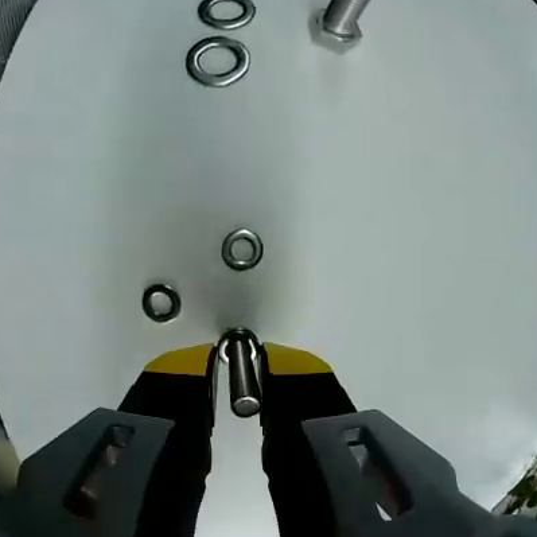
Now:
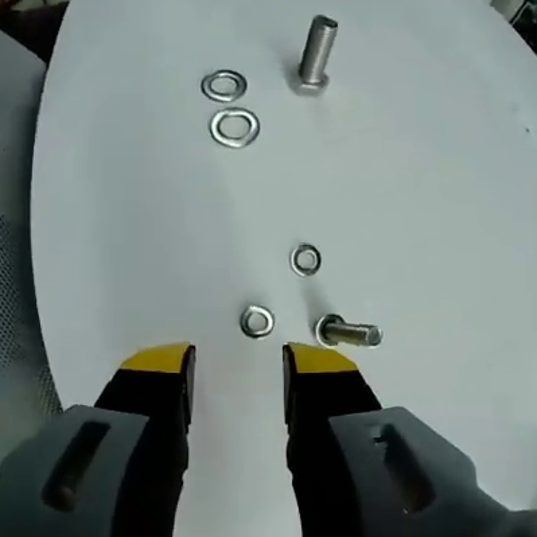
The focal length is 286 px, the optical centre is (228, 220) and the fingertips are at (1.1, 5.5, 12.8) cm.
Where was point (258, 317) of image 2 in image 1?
[163, 299]
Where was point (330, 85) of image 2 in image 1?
[361, 43]
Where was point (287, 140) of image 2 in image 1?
[276, 90]
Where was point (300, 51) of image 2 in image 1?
out of view
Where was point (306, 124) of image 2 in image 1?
[307, 77]
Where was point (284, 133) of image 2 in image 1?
[276, 81]
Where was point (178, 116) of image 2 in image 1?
[159, 36]
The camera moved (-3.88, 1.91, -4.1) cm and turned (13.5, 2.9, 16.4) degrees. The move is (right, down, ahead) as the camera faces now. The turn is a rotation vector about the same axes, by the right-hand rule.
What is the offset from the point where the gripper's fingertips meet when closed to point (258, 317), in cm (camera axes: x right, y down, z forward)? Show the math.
Match in image 1: (163, 299)
Lens distortion: small
Corrected for the turn = (163, 299) rotated by (-13.5, -2.9, -16.4) degrees = (178, 399)
Shift in y = 399 - 317 = 82 px
Pixels from centre = 399 - 220 = 179 px
Depth = (focal length * move down - pixels from centre * move ahead) / shift = (286 * 1.91 - 179 * (-4.1)) / 82 = (546.26 - (-733.9)) / 82 = 1280.16 / 82 = 15.6 cm
Right of the camera ≈ 1.7 cm
Down from the camera ≈ 5.6 cm
Offset = (right, down, depth) - fingertips = (1.7, 5.6, 15.6) - (1.1, 5.5, 12.8) = (0.6, 0.1, 2.8) cm
Would the fingertips close on that exact spot? no
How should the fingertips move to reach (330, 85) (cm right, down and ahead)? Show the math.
Match in image 1: (361, 43)
Lens distortion: large, but it mostly cancels out here
Corrected for the turn = (361, 43) rotated by (-13.5, -2.9, -16.4) degrees = (291, 104)
Shift in x = 291 - 330 = -39 px
Pixels from centre = 291 - 228 = 63 px
Depth = (focal length * move right - pixels from centre * move ahead) / shift = (286 * (-3.88) - 63 * (-4.1)) / (-39) = (-1109.68 - (-258.3)) / (-39) = -851.38 / (-39) = 21.8 cm
Right of the camera ≈ 8.9 cm
Down from the camera ≈ -11.8 cm
Offset = (right, down, depth) - fingertips = (8.9, -11.8, 21.8) - (1.1, 5.5, 12.8) = (7.8, -17.3, 9.0) cm
Would the fingertips close on that exact spot? no
